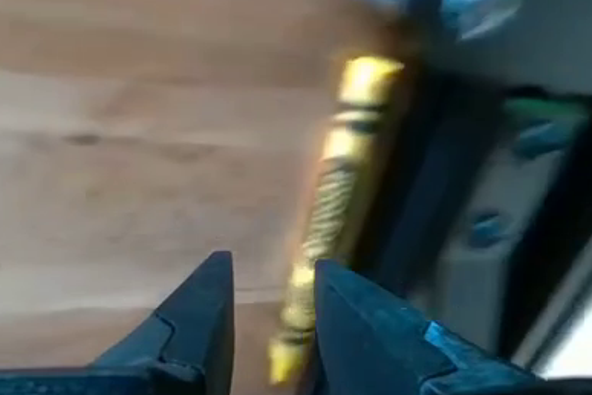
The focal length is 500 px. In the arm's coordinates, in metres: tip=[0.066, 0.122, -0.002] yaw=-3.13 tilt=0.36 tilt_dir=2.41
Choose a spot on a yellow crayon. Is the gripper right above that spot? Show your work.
Yellow crayon: pixel (335, 207)
Spot straight below the gripper: (266, 236)
Error right in the image ~ 0.016 m
Error up in the image ~ 0.007 m
Image right, in the arm's axes = (cos(yaw), sin(yaw)) = (cos(-3.13), sin(-3.13)) = (-1.000, -0.012)
Image up, in the arm's axes = (-sin(yaw), cos(yaw)) = (0.012, -1.000)
Move = error right * image right + error up * image up = 0.016 * (-1.000, -0.012) + 0.007 * (0.012, -1.000) = (-0.016, -0.007) m
Goal = tip + move = (0.066, 0.122) + (-0.016, -0.007) = (0.050, 0.115) m
Distance to move = sqrt((-0.016)**2 + (-0.007)**2) = 0.017 m
Lined up (within 0.02 m)? 0.017 < 0.02, so yes
